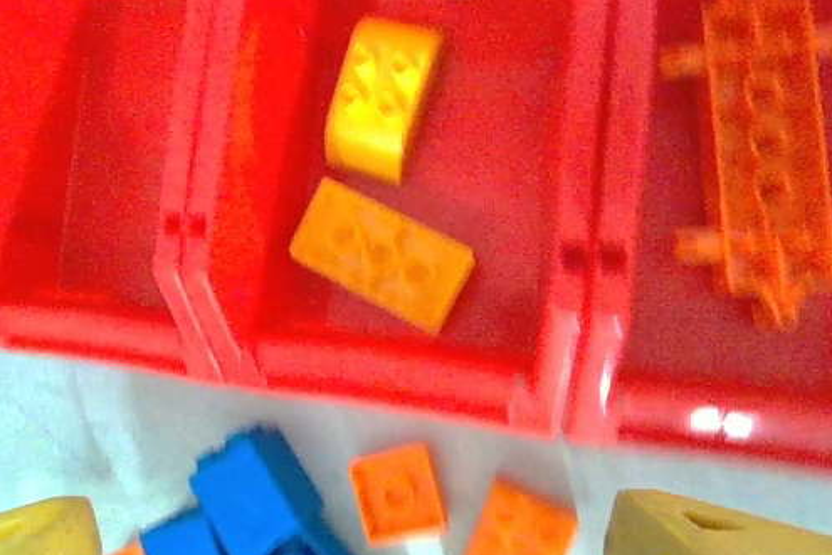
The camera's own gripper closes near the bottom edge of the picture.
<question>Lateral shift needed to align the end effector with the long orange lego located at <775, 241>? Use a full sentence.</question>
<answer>I need to move sideways to line up with the long orange lego located at <775, 241>, and the move is 5.5 in to the right.</answer>
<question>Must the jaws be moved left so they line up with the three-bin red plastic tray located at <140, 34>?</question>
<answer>yes</answer>
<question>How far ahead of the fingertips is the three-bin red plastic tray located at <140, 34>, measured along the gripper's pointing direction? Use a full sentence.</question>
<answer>In the pointing direction, the distance still to close between the jaws and the three-bin red plastic tray located at <140, 34> is 10.3 in.</answer>
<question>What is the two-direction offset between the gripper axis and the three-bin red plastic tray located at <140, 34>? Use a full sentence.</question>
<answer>In the tool frame, pointing the fingers straight at the three-bin red plastic tray located at <140, 34> calls for a shift of 3.8 in to the left and 1.6 in up.</answer>
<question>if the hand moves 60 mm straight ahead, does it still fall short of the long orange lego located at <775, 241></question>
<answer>yes</answer>
